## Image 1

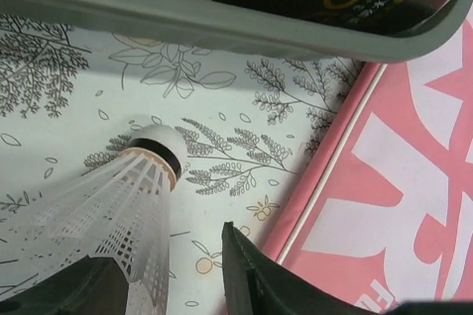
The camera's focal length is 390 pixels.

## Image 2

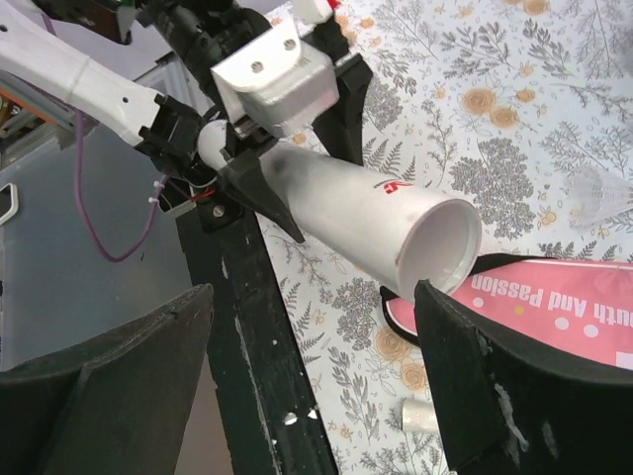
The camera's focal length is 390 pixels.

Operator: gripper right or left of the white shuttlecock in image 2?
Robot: left
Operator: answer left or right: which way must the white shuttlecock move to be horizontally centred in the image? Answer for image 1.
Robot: right
